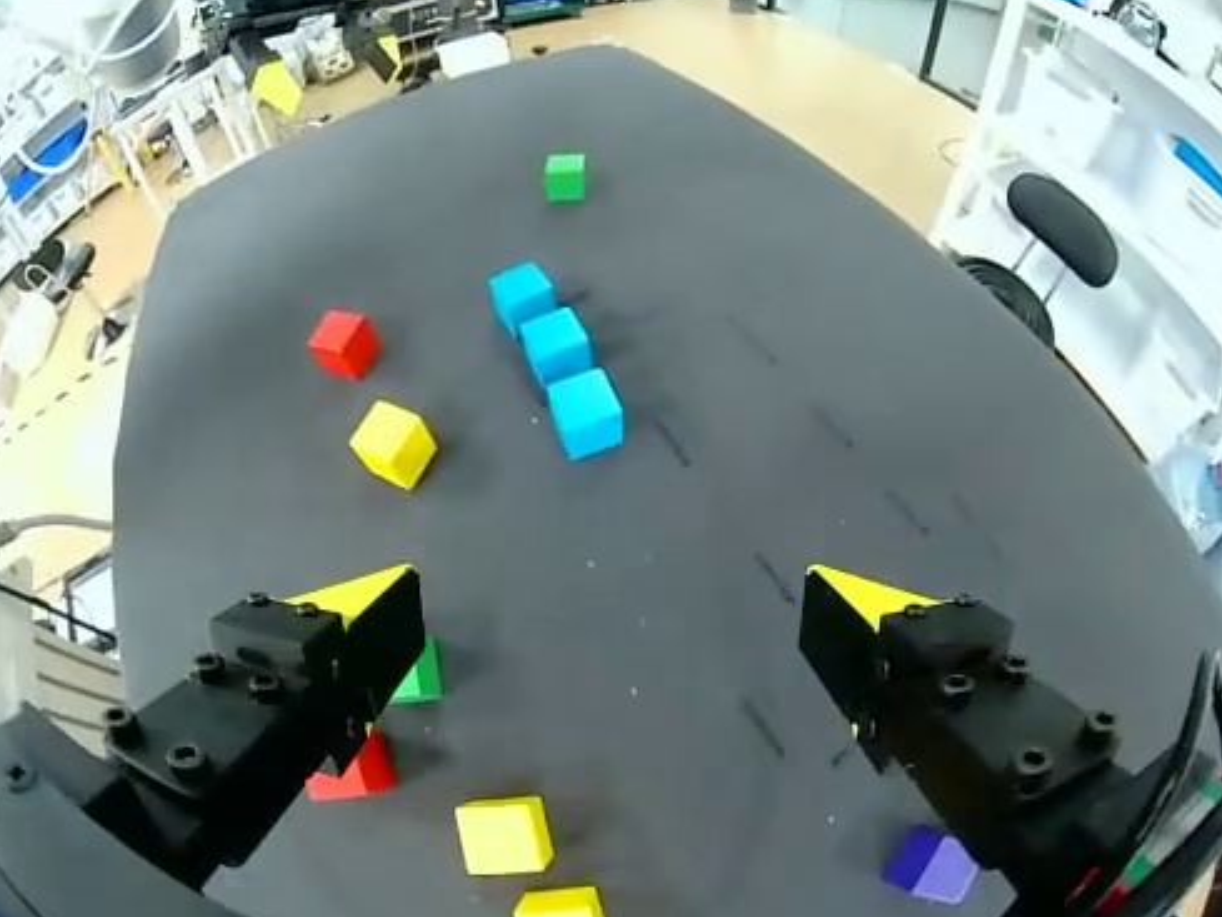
From the camera's viewpoint, the closer of the red cube @ (x=346, y=343) and the yellow cube @ (x=511, y=830) is the yellow cube.
The real width of the blue cube @ (x=591, y=418) is roughly 34 mm.
Seen from the camera, the blue cube @ (x=591, y=418) lies at a depth of 252 mm.
